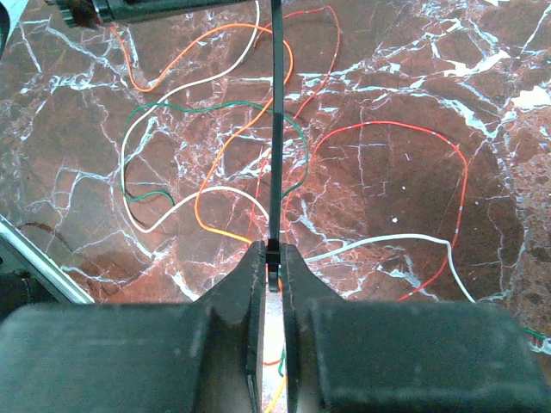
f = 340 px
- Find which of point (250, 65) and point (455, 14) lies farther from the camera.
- Of the pair point (250, 65) and point (455, 14), the one farther out is point (250, 65).
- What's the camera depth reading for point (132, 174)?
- The z-distance from the camera to point (132, 174) is 33.6 cm.
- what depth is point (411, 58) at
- The distance between the lens and point (411, 58) is 26.0 cm.
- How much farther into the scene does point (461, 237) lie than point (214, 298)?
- Measured from the camera, point (461, 237) sits behind point (214, 298) by 14.6 cm.
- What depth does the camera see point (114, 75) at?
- The photo places point (114, 75) at a depth of 36.6 cm.
